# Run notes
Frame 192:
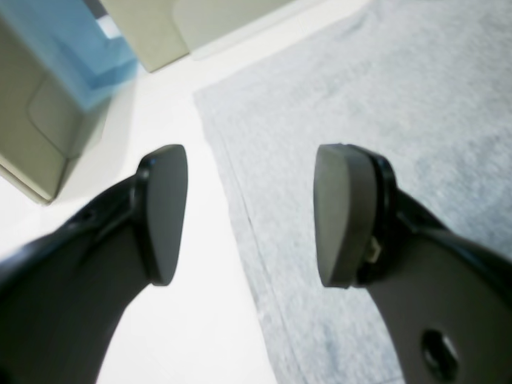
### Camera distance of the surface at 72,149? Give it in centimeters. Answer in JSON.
{"value_cm": 57.2}

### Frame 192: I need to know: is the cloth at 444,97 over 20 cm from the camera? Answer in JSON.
{"value": true}

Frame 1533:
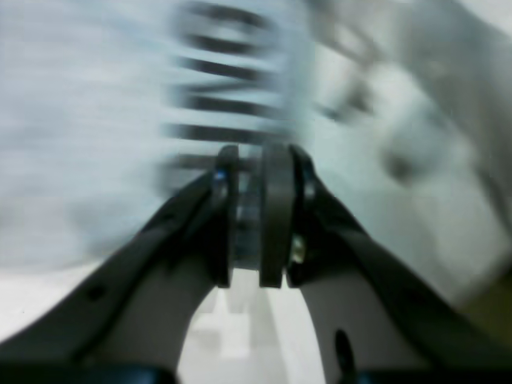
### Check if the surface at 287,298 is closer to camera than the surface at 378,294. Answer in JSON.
{"value": false}

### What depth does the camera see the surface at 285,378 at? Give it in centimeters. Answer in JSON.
{"value_cm": 15.6}

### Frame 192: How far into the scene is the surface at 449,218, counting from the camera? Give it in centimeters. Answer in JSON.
{"value_cm": 24.3}

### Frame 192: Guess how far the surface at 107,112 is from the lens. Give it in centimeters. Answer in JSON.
{"value_cm": 62.3}

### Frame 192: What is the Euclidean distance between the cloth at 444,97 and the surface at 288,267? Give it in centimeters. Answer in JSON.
{"value_cm": 23.5}

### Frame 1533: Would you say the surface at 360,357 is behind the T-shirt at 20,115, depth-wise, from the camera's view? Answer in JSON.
{"value": false}

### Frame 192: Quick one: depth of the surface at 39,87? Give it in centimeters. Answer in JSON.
{"value_cm": 53.9}

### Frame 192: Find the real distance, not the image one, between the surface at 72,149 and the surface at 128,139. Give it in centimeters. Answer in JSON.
{"value_cm": 12.5}

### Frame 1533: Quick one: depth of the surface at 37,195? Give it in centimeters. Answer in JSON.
{"value_cm": 14.9}

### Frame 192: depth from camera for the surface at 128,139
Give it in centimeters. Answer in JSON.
{"value_cm": 52.3}

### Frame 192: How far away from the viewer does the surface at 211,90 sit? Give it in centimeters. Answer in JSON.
{"value_cm": 52.7}

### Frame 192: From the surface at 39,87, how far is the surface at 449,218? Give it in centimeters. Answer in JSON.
{"value_cm": 61.0}

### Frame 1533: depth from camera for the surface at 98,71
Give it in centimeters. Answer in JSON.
{"value_cm": 16.3}

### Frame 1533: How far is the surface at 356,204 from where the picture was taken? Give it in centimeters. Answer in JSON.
{"value_cm": 17.8}

